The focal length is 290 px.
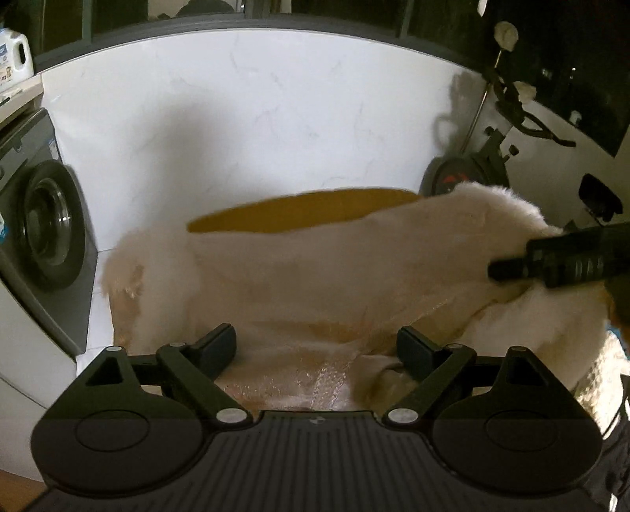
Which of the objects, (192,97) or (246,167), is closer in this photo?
(192,97)

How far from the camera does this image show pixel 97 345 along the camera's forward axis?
0.937 m

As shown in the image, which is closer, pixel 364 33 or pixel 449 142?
pixel 364 33

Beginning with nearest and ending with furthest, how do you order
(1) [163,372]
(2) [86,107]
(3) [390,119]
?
(1) [163,372], (2) [86,107], (3) [390,119]

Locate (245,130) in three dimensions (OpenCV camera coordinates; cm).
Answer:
(-29.7, -58.3, 117.4)

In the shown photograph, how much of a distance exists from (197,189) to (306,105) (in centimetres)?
63.1

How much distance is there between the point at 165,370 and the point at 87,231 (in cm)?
148.1

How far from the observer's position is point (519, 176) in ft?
4.540

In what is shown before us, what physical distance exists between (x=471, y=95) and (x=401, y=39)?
554 millimetres

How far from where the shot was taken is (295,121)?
1.222 metres

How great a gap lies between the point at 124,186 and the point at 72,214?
0.958ft

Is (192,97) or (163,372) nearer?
(163,372)

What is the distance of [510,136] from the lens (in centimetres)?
129.8

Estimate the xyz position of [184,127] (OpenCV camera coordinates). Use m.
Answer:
(-0.538, -0.572, 1.054)

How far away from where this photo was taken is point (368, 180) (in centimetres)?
160.7

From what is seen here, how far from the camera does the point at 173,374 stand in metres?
0.078

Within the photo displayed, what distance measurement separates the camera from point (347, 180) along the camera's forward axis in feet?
5.148

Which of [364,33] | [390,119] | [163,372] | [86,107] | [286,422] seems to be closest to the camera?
[286,422]

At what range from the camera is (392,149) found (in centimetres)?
150.7

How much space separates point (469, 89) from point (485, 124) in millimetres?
239

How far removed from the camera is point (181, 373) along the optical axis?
7.9 centimetres

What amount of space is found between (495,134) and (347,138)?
29.37 inches

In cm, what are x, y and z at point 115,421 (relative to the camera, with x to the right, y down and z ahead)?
(-4.6, 3.6, 5.1)
